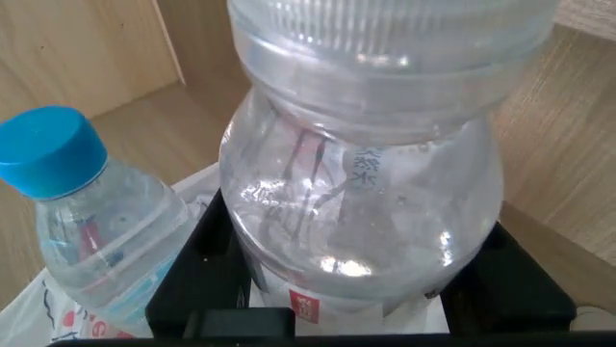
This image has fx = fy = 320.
(1) Who's farther from the camera here, pixel [35, 49] or the blue-capped bottle @ [66, 193]?
Solution: Looks like pixel [35, 49].
(2) Which object lies further away from the lens, pixel [203, 53] or pixel [73, 123]?
Solution: Probably pixel [203, 53].
(3) What depth would a depth sensor at the camera report for pixel [41, 280]?
Solution: Around 20.4 centimeters.
(4) How far does the camera sit from pixel [529, 101]?
Solution: Close to 22.8 centimeters.
(5) Is pixel [97, 173] more remote from the camera than pixel [60, 322]? (yes/no)
Solution: No
(6) From the blue-capped bottle @ [66, 193], how far is pixel [35, 49]?
Solution: Around 37.3 centimeters.
